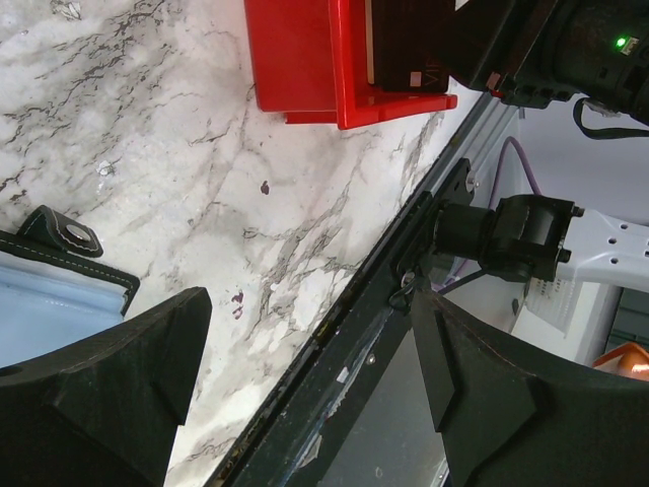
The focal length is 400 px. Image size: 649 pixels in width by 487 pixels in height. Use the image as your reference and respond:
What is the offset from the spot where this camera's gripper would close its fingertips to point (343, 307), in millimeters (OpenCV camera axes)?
(22, 39, 241)

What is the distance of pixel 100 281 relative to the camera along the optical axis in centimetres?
19.9

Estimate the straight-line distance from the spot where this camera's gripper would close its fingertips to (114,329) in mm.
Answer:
68

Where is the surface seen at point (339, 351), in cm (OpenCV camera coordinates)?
(1.1, 10.3, 39.6)

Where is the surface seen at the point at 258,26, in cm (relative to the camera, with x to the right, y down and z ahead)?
(-4.1, -13.1, 23.3)

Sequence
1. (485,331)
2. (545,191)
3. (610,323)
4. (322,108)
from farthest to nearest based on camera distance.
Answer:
(610,323), (545,191), (322,108), (485,331)

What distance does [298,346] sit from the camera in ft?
1.133

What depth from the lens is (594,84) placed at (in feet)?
0.676

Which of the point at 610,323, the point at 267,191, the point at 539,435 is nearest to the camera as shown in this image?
the point at 539,435

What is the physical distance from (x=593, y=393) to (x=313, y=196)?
10.94 inches

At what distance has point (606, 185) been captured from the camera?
0.654m

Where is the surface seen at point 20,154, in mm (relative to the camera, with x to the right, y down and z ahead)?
(-132, -40, 169)

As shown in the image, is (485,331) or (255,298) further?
(255,298)

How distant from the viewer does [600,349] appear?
2.285 m

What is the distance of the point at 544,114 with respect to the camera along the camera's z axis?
2.063ft

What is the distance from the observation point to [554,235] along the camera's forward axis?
383mm

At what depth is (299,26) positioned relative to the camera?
214mm

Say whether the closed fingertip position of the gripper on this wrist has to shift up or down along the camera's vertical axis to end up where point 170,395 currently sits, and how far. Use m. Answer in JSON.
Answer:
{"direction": "down", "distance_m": 0.023}

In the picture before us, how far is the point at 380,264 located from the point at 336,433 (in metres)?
0.184

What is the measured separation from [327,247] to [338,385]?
0.503 ft

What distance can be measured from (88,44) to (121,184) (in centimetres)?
6.5

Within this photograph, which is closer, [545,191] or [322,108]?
[322,108]

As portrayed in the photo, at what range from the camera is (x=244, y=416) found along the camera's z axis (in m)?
0.311

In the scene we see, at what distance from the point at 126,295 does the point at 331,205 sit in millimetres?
178

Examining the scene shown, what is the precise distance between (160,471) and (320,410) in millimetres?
302

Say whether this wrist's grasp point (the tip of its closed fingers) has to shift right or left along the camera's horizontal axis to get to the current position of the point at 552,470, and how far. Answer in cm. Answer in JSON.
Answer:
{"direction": "right", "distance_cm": 4.3}
